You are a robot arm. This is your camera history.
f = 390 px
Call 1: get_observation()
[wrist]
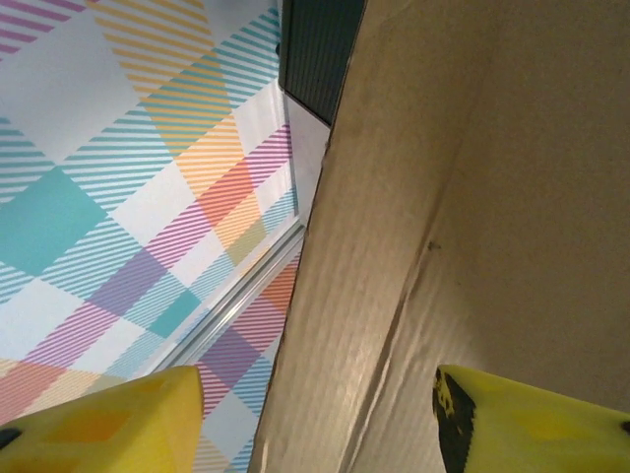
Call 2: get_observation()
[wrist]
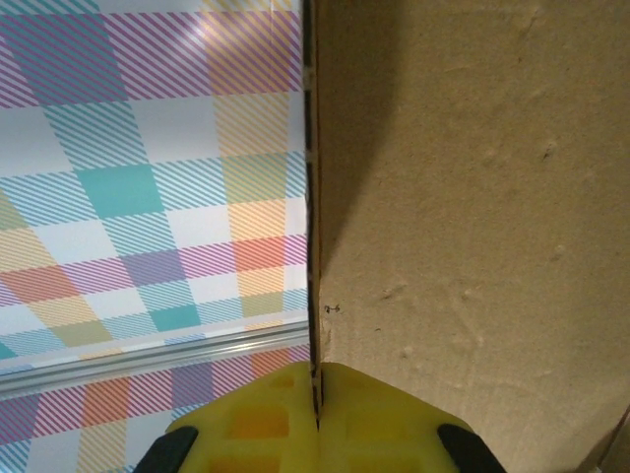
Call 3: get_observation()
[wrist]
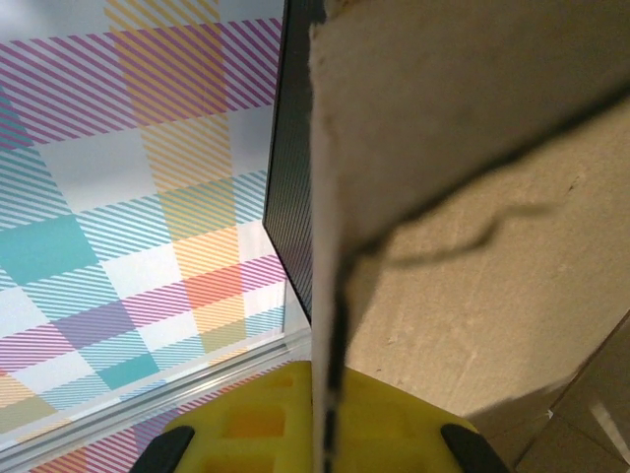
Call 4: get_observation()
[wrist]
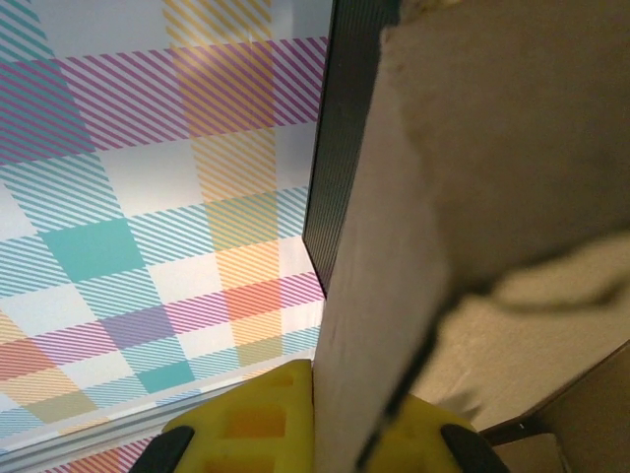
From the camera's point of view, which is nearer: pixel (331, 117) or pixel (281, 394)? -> Pixel (281, 394)
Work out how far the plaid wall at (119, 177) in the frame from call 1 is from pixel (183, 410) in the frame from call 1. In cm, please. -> 34.2 cm
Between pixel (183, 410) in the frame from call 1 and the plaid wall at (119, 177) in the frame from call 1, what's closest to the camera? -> Pixel (183, 410) in the frame from call 1
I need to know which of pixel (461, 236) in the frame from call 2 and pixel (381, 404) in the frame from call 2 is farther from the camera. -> Pixel (461, 236) in the frame from call 2
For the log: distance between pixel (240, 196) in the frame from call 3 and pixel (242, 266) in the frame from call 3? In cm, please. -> 14.9 cm
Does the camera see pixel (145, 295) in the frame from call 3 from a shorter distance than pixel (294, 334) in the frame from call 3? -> Yes
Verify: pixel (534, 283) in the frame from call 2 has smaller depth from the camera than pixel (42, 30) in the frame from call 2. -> Yes
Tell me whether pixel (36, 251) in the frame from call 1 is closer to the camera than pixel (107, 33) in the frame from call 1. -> No
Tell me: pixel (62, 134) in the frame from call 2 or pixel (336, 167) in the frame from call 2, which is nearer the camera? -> Pixel (336, 167) in the frame from call 2
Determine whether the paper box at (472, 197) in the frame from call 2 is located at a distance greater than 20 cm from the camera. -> No
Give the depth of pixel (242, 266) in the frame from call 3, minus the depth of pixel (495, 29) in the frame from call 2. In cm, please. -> 52.4 cm
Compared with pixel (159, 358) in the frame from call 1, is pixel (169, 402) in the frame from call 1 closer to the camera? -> Yes
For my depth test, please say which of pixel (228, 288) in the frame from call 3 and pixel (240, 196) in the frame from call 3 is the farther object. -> Pixel (228, 288) in the frame from call 3
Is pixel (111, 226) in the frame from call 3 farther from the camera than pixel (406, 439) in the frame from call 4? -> Yes
